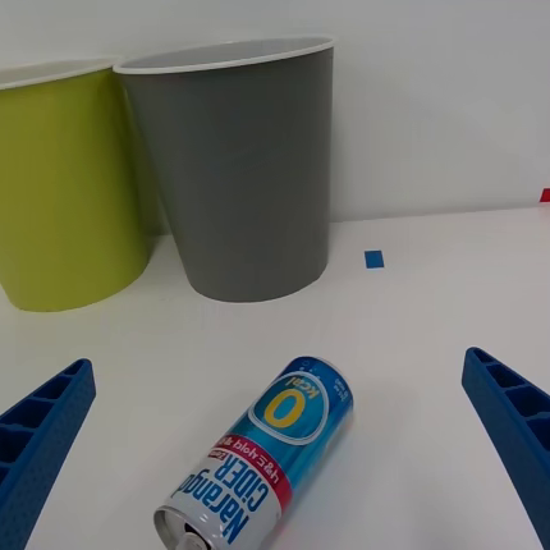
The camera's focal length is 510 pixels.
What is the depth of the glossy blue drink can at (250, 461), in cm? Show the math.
True span ≈ 5.1 cm
Edge pixels: (223, 437), (293, 500)
Span in pixels = √((293 - 223)² + (500 - 437)²) = 94 px
Depth = focal length · true span / span in pixels = 510 · 5.1 / 94 = 27.7 cm
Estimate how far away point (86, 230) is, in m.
0.486
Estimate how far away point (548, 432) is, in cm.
11.1
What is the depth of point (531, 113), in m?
0.577
